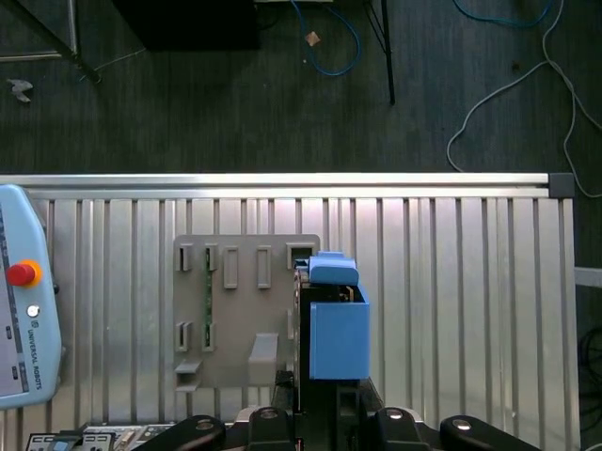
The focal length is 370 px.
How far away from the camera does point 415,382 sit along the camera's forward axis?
0.542 meters

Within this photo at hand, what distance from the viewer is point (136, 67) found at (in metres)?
1.381

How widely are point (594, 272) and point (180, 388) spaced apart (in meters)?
1.156

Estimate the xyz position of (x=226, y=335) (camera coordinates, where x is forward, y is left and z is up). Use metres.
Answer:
(0.526, 0.106, -0.150)

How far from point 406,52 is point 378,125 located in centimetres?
31.1

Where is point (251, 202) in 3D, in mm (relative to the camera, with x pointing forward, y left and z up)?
(543, 72, 40)

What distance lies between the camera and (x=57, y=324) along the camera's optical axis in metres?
0.494

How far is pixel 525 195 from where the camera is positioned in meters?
0.558

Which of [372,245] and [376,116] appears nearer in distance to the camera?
[372,245]

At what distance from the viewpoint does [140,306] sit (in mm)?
531

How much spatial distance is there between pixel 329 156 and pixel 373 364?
0.968 metres

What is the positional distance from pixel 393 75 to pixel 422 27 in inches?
8.88

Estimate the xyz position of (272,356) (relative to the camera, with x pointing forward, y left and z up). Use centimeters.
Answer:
(40.5, 3.1, -13.8)

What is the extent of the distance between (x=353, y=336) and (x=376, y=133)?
1.367m

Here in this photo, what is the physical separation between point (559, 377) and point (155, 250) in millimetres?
625

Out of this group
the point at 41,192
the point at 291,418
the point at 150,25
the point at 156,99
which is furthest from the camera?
the point at 156,99

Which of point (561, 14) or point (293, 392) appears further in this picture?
point (561, 14)

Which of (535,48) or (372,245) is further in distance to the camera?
(535,48)

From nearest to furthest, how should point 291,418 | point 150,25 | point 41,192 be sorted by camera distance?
point 291,418, point 41,192, point 150,25

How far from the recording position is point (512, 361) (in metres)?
0.548

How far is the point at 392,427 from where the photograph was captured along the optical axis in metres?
0.101

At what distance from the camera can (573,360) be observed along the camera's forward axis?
0.551 meters

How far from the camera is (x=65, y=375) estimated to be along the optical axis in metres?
0.525
